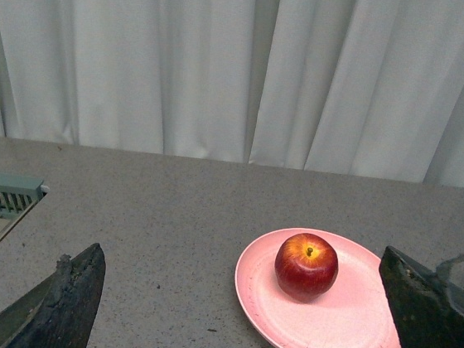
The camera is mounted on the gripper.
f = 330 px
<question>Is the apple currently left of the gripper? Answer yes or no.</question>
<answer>No</answer>
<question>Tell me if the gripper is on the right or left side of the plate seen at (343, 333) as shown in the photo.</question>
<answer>left</answer>
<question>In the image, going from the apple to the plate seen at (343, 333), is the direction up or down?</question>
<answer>down</answer>
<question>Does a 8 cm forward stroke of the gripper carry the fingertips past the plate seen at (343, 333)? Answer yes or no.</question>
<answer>No</answer>
